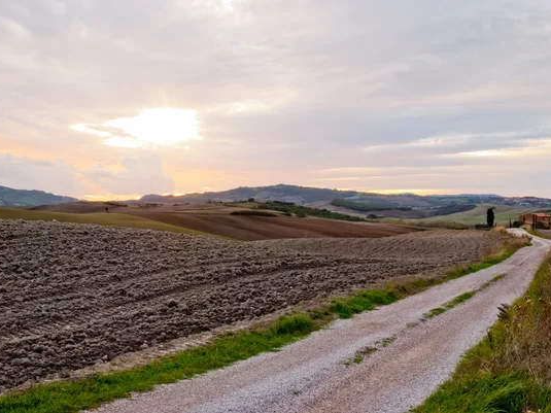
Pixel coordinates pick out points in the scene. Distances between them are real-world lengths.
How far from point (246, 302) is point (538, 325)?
40.2 ft

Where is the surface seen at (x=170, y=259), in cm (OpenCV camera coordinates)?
(-653, 327, 3086)

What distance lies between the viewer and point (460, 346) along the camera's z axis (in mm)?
14915

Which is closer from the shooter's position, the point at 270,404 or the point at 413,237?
the point at 270,404

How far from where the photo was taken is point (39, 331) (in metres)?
15.6

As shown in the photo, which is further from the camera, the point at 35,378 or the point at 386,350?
the point at 386,350

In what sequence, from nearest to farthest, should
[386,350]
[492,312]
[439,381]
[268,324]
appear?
[439,381] → [386,350] → [268,324] → [492,312]

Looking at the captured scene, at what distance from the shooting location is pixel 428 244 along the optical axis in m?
63.0

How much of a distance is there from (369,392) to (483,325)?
8.77 m

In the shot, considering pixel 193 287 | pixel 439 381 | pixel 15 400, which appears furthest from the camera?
pixel 193 287

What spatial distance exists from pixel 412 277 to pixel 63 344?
21.7 meters

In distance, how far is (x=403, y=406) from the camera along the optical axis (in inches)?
396

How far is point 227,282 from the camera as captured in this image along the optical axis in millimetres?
26216

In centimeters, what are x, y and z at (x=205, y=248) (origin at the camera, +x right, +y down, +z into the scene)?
(-525, 318, 3721)

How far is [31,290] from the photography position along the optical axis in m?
20.6

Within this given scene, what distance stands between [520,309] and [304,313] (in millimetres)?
7546

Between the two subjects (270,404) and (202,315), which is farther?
(202,315)

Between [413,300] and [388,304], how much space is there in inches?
65.9

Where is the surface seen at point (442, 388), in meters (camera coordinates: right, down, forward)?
(3.66, 4.00, 10.86)

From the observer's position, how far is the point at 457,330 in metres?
17.2

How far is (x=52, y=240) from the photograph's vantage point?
3118 cm

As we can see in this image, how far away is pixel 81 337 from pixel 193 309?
5.38 metres

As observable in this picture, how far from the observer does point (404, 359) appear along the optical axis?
531 inches
